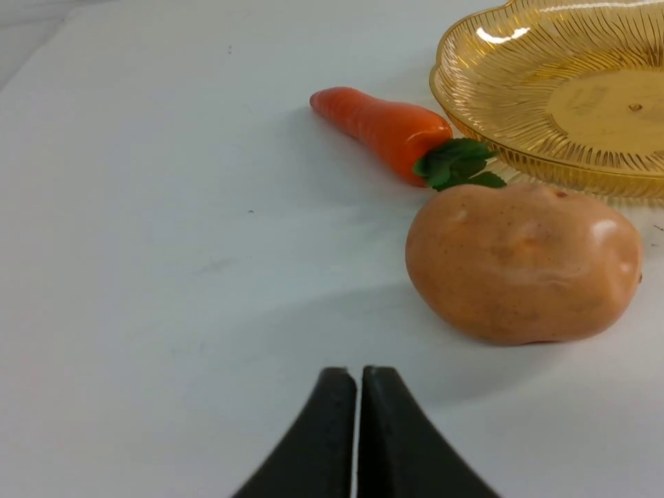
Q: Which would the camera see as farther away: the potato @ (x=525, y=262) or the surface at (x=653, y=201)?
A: The surface at (x=653, y=201).
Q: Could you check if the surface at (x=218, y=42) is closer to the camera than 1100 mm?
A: Yep.
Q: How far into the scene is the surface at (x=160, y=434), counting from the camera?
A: 26.9 cm.
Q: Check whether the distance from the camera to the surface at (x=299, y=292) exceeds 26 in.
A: Nope.
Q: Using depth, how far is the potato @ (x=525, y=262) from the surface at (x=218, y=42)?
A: 42.3 cm.
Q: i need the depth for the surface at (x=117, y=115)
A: 49.7 cm.
